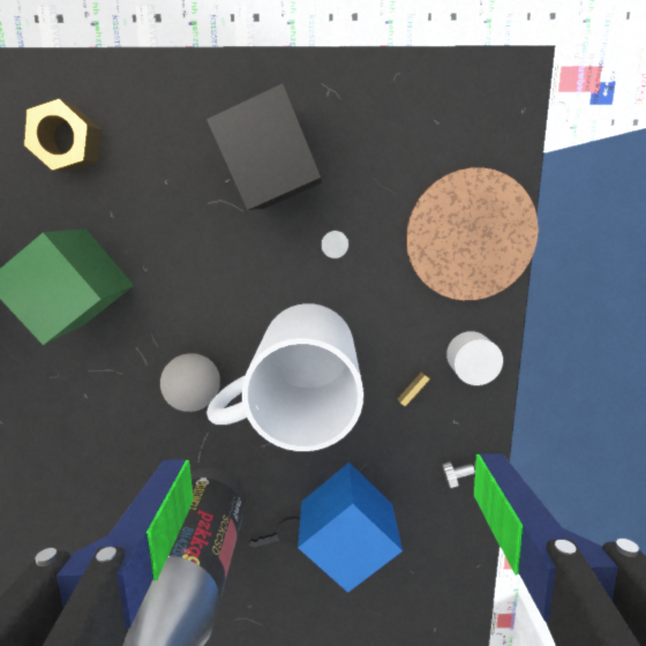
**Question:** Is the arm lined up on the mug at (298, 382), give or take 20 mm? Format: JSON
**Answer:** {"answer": false}

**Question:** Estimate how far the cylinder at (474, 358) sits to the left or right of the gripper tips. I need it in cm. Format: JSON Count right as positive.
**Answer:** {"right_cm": 10.6}

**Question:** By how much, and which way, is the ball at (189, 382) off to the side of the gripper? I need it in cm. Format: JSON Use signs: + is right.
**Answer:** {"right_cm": -9.8}

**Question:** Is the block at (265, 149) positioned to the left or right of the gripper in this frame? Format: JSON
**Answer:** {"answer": "left"}

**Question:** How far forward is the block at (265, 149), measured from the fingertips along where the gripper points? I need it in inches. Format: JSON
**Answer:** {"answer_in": 5.0}

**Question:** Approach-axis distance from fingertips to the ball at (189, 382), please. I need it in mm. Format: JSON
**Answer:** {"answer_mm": 154}

